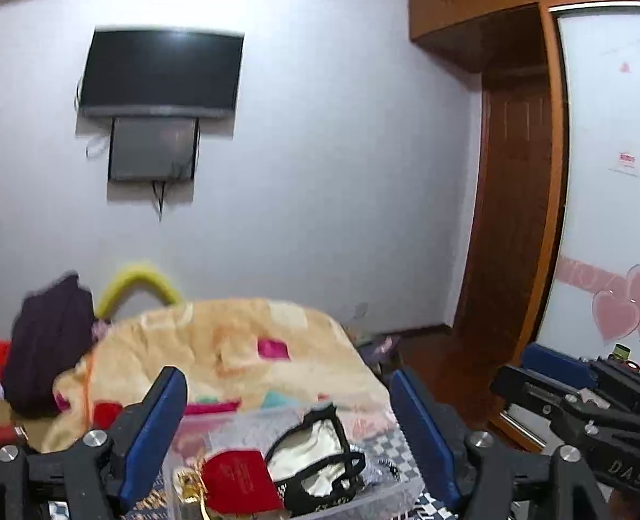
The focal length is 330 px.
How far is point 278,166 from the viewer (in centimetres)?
161.5

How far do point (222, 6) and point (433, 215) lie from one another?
1.822 metres

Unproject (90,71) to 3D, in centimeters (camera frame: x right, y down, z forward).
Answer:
(-97.6, -86.3, 103.0)

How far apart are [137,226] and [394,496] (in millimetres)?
1493

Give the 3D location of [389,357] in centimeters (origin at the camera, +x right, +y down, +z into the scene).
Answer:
(37.4, 51.0, 169.4)

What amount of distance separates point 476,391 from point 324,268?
46.40 inches

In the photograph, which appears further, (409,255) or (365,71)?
(409,255)

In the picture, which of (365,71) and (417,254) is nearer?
(365,71)

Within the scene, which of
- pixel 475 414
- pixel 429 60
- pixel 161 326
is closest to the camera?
pixel 161 326

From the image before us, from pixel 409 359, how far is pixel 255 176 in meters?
1.434

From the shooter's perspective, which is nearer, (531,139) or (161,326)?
(161,326)

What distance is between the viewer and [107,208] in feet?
4.202

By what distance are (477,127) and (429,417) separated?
2589 mm

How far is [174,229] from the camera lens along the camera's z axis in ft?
4.766

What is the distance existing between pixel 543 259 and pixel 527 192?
2.956ft

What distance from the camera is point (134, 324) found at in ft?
2.574

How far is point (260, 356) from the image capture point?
78.7cm

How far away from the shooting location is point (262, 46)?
1423mm

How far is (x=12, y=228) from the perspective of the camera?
3.438ft

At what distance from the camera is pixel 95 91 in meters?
1.070

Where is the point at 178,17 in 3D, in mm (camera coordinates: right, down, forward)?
(-642, -1206, 1193)

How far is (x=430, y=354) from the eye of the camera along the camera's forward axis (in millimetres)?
2124

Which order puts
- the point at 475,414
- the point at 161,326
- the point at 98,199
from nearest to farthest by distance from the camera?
1. the point at 161,326
2. the point at 98,199
3. the point at 475,414
